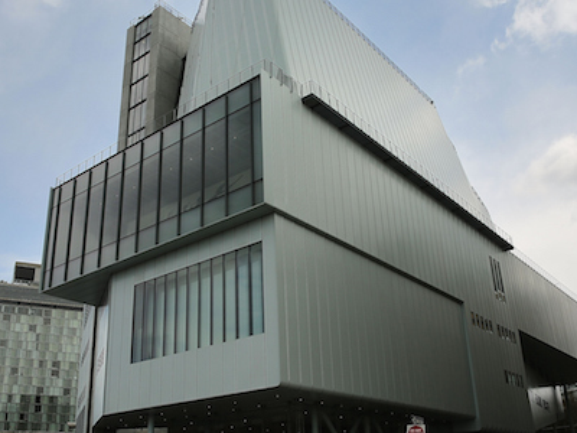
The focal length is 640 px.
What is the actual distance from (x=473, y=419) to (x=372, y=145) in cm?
1889

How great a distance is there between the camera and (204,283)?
31.6m

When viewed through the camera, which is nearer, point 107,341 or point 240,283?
point 240,283

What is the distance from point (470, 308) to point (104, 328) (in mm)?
25048

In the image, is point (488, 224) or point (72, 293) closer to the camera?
point (72, 293)

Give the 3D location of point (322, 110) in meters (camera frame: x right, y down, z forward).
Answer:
(1.88, -5.92, 35.59)

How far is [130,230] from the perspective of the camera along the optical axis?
3500 cm

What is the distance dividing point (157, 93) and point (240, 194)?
93.7 feet

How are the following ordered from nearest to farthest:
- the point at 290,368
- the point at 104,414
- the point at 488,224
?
the point at 290,368, the point at 104,414, the point at 488,224

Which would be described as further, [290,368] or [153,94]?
[153,94]

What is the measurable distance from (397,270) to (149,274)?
47.4 ft

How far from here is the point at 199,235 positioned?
32.1 m

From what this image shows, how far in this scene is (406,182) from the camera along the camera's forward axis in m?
42.7

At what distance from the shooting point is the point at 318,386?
28783 mm

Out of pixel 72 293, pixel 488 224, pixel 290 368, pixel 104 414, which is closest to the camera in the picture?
pixel 290 368

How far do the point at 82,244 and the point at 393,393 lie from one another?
64.5ft

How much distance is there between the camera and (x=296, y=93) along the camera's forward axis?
1373 inches

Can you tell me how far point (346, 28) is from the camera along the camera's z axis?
48.8 metres

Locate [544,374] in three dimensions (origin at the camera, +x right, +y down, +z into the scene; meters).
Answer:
(28.97, 17.88, 72.53)

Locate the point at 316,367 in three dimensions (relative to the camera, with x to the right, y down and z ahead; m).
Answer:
(1.27, 6.85, 29.00)

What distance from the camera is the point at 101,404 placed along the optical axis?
34574mm

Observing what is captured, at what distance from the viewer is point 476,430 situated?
4114 cm

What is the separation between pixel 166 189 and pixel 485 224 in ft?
93.0
